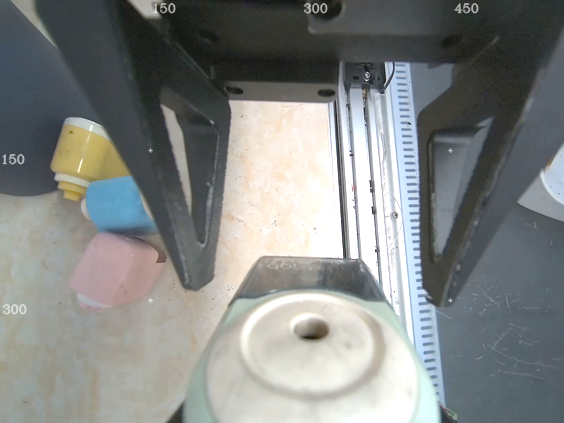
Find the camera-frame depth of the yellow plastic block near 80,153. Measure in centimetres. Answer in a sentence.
The yellow plastic block near 80,153 sits 27.9 cm from the camera.
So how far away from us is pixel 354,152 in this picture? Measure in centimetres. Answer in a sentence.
From the viewpoint of this photo, pixel 354,152 is 37.7 cm away.
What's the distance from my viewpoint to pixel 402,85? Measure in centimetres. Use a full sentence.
The distance between the camera and pixel 402,85 comes out to 39.7 cm.
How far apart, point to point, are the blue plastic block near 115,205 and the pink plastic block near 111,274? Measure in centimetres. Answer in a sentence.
The blue plastic block near 115,205 and the pink plastic block near 111,274 sit about 7.0 cm from each other.
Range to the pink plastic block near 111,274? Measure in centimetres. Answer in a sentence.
In this image, the depth of the pink plastic block near 111,274 is roughly 26.4 cm.
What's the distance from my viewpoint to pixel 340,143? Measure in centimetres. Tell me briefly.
Pixel 340,143 lies at roughly 38.1 cm from the camera.
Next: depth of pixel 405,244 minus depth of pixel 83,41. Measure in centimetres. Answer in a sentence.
The depth gap between pixel 83,41 and the farther pixel 405,244 is 29.7 cm.
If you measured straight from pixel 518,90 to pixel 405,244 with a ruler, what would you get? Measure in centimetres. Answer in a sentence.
The real-world distance between pixel 518,90 and pixel 405,244 is approximately 33.8 cm.
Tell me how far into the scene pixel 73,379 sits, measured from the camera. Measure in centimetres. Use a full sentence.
The distance between the camera and pixel 73,379 comes out to 31.5 cm.
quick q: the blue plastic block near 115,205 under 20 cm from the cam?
no
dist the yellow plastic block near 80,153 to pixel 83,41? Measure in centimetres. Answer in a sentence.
The actual distance between the yellow plastic block near 80,153 and pixel 83,41 is close to 28.7 cm.
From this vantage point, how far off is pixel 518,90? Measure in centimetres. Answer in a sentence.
Seen from the camera, pixel 518,90 lies at a depth of 5.2 cm.
